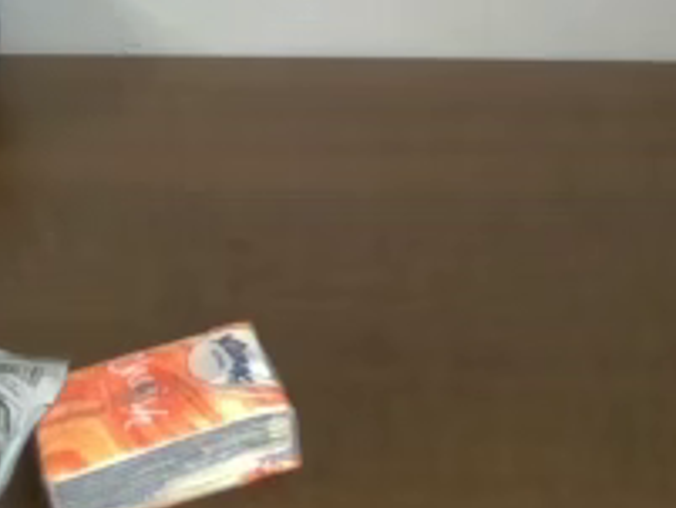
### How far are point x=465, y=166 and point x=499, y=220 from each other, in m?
0.050 m.

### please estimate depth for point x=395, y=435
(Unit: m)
0.358 m.

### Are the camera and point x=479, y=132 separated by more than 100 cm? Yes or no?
No.

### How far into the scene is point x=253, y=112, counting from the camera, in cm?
56.2 cm.

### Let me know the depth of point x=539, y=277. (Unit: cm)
43.2 cm.

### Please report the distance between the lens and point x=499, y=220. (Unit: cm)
46.9 cm.

